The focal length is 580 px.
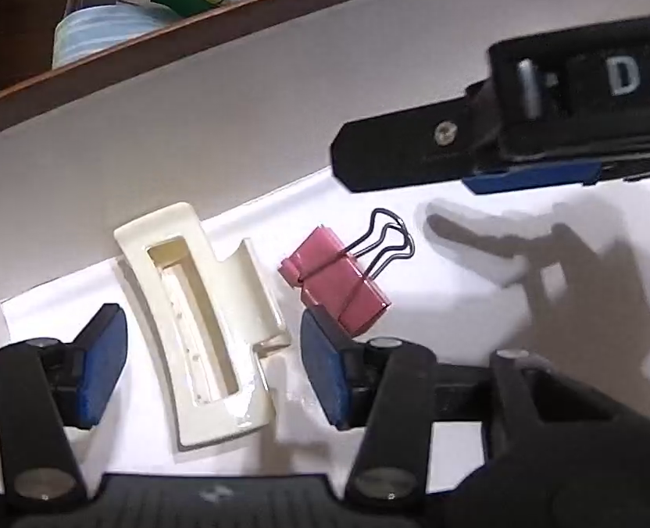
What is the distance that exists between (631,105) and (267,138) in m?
0.144

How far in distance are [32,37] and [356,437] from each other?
120.4cm

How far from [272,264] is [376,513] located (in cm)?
17.9

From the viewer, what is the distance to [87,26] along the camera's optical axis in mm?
264

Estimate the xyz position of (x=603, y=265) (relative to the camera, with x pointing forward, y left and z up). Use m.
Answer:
(0.262, -0.137, -0.005)

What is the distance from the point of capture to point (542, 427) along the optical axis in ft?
0.250

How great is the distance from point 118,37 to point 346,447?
0.217 metres

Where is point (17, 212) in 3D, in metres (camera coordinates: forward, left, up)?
(0.164, 0.096, 0.014)

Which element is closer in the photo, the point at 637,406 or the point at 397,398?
the point at 397,398

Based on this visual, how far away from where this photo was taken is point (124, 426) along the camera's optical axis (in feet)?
0.688

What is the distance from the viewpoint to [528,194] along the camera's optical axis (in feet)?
0.881

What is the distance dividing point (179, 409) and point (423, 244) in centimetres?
12.5

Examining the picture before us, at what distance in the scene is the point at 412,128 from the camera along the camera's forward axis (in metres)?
0.133

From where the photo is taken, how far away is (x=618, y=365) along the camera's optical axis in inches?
9.74

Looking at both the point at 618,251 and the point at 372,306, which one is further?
the point at 618,251

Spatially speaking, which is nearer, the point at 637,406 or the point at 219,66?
the point at 219,66

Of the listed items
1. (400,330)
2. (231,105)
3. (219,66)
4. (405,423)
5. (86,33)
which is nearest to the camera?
(405,423)

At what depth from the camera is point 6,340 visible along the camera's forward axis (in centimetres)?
20.5

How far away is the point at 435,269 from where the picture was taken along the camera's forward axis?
0.819ft

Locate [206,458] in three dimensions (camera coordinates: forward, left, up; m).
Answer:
(0.212, 0.042, -0.075)

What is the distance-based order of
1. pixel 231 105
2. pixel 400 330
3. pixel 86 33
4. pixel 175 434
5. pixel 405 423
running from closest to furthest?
pixel 405 423 < pixel 231 105 < pixel 175 434 < pixel 400 330 < pixel 86 33

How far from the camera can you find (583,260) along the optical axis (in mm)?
262

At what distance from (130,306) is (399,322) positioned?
0.110 meters
